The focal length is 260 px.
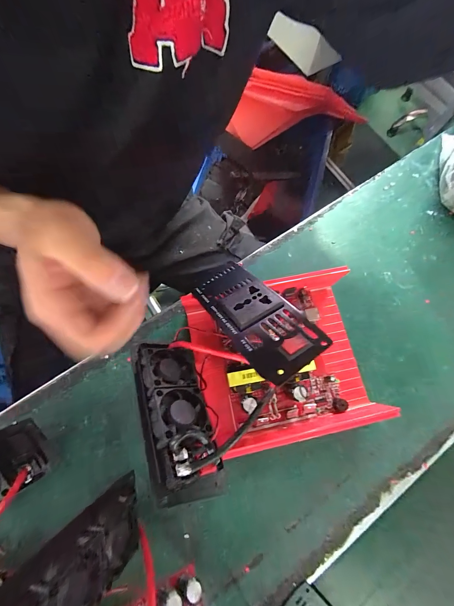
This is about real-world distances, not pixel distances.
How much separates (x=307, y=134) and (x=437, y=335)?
3.268 ft

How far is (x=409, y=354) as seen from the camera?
0.289 metres

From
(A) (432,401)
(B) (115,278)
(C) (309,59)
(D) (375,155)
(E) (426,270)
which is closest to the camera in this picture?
(B) (115,278)

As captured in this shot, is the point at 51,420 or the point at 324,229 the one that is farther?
the point at 324,229

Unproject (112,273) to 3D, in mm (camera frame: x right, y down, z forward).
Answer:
(-72, -19, 163)

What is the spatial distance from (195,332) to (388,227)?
0.282m

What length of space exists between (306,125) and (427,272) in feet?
3.095

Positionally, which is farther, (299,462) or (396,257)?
(396,257)

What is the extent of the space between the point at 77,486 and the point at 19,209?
244 millimetres

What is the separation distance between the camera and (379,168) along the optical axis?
1.372m

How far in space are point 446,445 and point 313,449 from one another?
136mm

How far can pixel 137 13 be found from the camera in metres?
0.174

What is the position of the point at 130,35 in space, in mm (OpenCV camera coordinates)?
(-69, -191, 185)

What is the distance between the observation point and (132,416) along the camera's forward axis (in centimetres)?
26.4

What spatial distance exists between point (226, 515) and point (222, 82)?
39.3 centimetres

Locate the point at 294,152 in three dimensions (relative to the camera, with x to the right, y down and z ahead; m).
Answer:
(0.276, -0.620, 1.062)

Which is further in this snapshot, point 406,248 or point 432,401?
point 406,248

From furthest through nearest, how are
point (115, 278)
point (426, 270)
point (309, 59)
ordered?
1. point (309, 59)
2. point (426, 270)
3. point (115, 278)

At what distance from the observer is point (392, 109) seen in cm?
131.7

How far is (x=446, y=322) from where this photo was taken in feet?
0.979

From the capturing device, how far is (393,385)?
0.909 ft

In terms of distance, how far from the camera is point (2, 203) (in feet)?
0.645

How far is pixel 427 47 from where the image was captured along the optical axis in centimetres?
18.8
